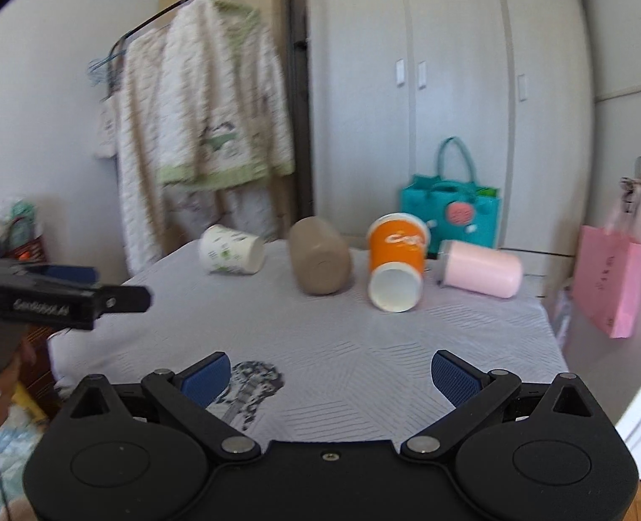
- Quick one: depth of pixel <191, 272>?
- approx. 46.2 centimeters
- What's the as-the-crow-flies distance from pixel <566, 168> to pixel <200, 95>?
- approx. 120.0 centimeters
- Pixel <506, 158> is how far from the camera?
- approx. 89.4 centimeters
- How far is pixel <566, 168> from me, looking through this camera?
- approx. 83.0 centimeters
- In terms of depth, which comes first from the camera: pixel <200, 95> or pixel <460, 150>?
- pixel <200, 95>
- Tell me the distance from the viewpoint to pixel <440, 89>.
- approx. 87.6 centimeters
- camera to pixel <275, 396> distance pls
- approx. 23.5 centimeters
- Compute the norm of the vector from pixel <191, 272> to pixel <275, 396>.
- approx. 29.5 centimeters
